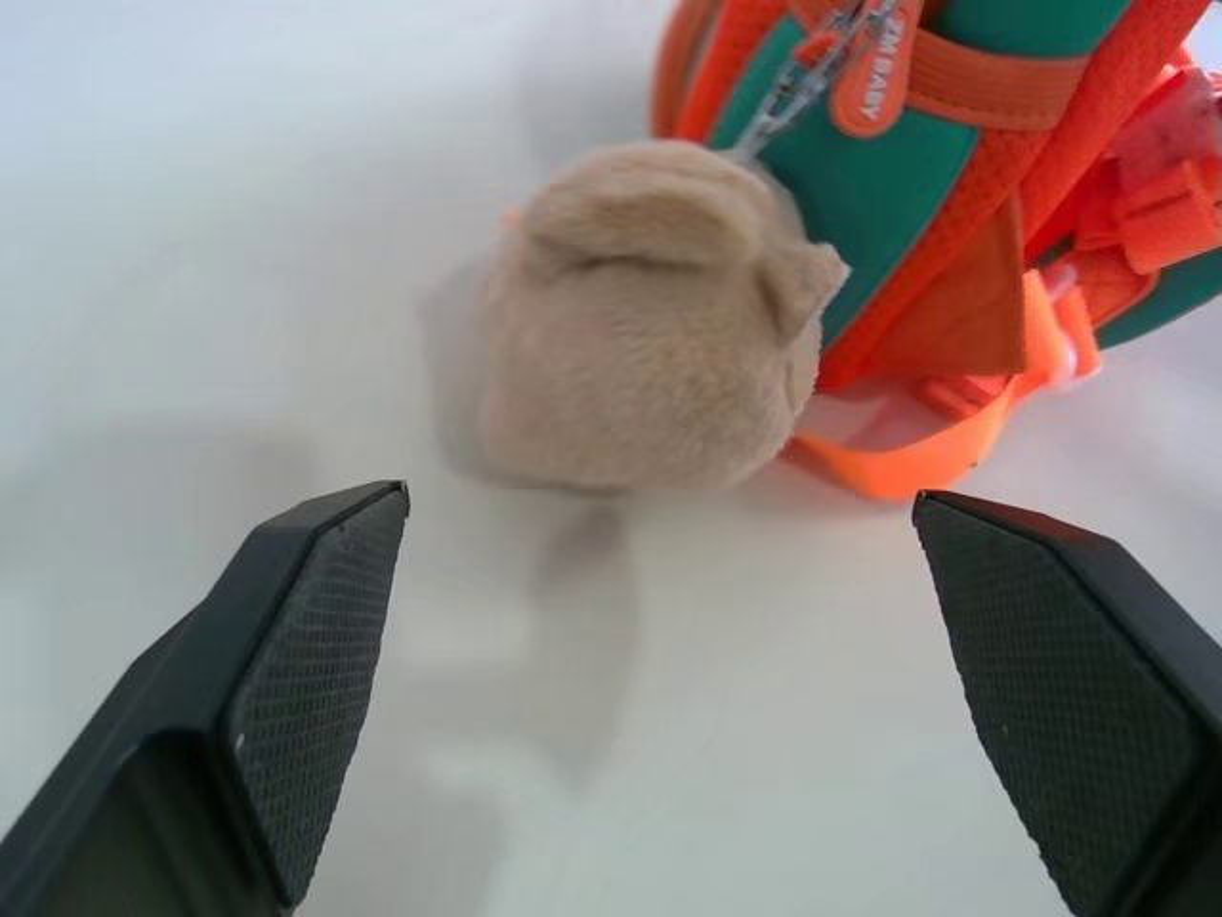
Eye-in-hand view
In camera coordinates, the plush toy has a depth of 5.0 inches.
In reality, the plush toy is 2.5 inches wide.
